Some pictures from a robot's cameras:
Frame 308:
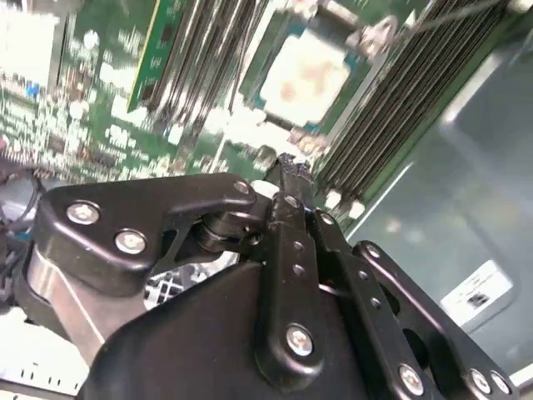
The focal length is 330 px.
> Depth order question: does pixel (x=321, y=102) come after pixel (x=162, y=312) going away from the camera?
yes
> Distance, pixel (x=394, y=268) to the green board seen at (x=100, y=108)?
0.199 m
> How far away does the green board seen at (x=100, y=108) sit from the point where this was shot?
0.213 m
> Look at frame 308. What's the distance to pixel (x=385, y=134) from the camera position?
0.219 m
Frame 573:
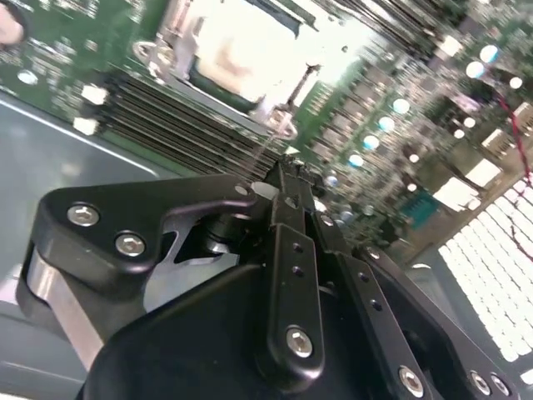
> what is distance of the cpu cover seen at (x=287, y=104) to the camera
0.192 m
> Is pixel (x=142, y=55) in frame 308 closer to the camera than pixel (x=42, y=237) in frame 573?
no
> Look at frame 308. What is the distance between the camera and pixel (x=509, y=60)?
0.183 m
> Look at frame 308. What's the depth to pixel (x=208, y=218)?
0.108 m
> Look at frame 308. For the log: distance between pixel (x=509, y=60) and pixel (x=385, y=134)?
0.076 m
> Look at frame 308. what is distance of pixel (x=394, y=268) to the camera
0.113 m
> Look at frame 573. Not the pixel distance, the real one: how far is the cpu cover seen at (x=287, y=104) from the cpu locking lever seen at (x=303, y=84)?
0.015 m
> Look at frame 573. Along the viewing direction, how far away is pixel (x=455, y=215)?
0.209 m
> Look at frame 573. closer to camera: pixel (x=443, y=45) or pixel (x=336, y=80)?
pixel (x=443, y=45)
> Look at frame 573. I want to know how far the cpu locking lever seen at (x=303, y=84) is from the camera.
0.185 m
